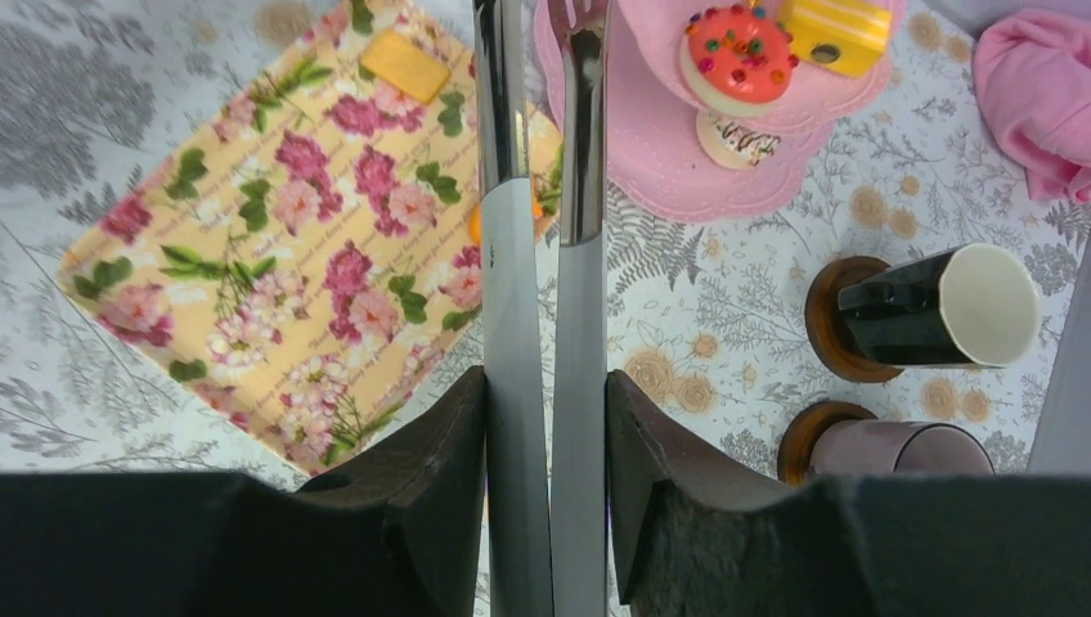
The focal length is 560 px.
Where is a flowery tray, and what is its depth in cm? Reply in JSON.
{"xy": [278, 269], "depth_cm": 36.6}
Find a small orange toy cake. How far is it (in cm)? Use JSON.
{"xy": [740, 63], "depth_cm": 31.3}
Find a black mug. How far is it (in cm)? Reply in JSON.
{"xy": [941, 311], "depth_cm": 34.9}
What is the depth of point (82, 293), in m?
0.332
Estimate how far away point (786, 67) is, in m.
0.321
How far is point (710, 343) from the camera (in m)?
0.441
